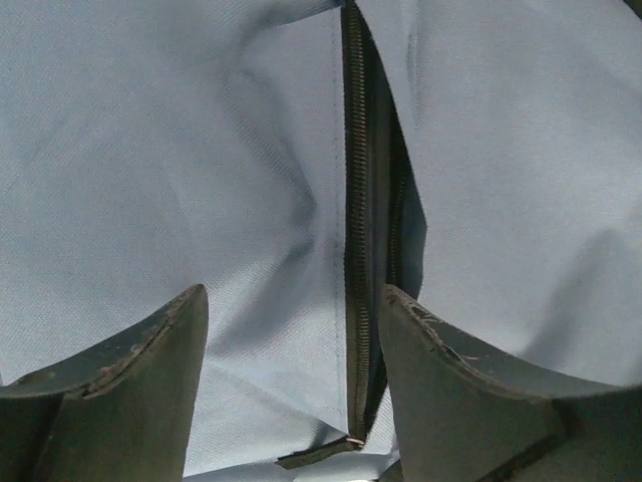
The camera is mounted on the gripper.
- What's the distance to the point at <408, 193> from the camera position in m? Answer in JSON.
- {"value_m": 0.169}
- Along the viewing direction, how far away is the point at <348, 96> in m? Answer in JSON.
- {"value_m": 0.148}
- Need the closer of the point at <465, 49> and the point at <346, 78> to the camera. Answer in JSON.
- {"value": "point at <346, 78>"}
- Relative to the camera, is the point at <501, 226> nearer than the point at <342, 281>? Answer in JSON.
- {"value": false}
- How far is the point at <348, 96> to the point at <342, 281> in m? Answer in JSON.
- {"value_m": 0.065}
